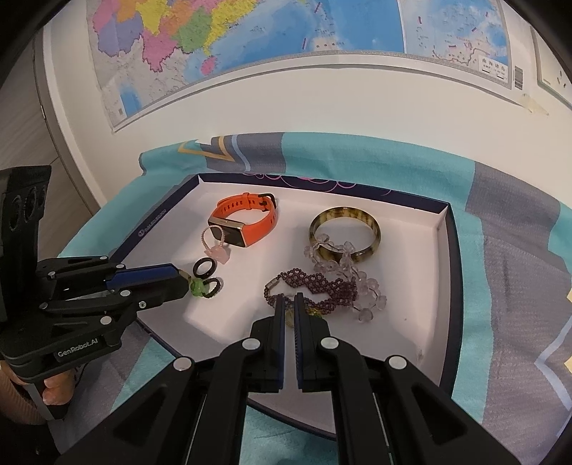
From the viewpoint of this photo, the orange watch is 18.4 cm away.
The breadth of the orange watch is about 6.4 cm.
